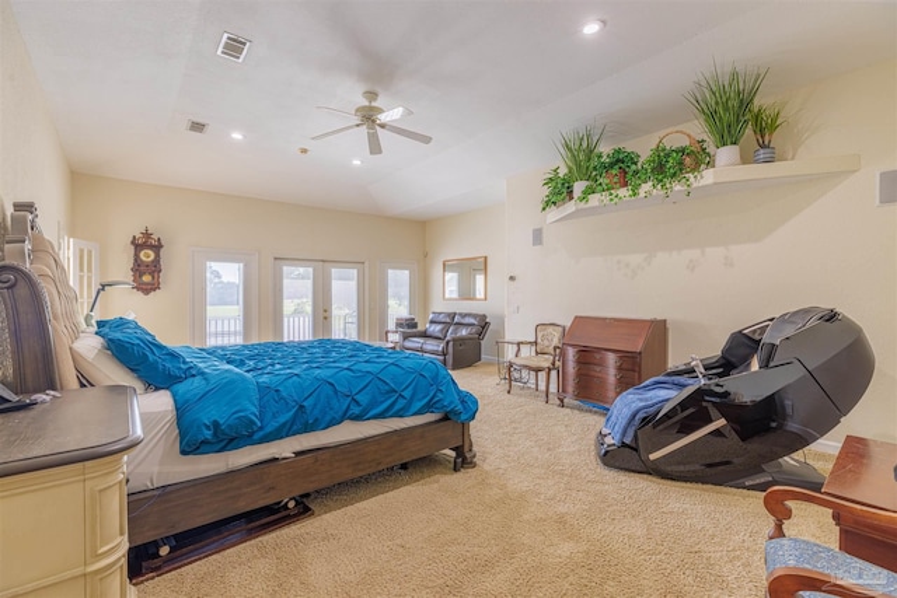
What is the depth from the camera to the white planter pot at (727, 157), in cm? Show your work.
Edges: (714, 156), (741, 156)
True span parallel to the image plane ≈ 22.1 cm
Apparent span = 741 - 714 = 27 px
Focal length ≈ 400 px
Distance = focal length × true span / apparent span = 400 × 22.1 / 27 = 327.4 cm
